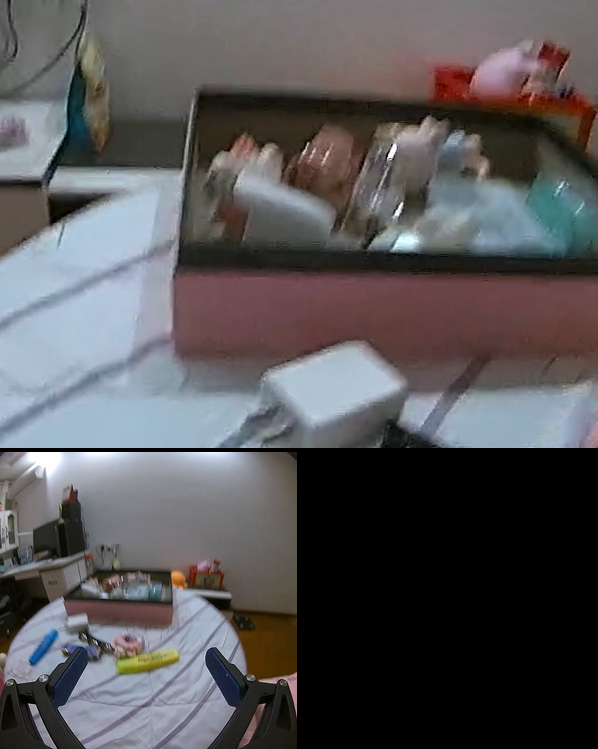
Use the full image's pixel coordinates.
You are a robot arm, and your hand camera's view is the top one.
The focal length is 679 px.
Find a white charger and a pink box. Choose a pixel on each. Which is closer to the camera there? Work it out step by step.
White charger: pixel (332, 399), depth ≈ 26.0 cm
Pink box: pixel (423, 308), depth ≈ 30.0 cm
Depths: 26.0 < 30.0
Closer to the camera: white charger
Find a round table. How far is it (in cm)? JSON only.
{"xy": [18, 329], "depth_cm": 32.2}
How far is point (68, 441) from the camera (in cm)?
25.9
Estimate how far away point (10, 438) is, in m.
0.258
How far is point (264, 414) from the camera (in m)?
0.278
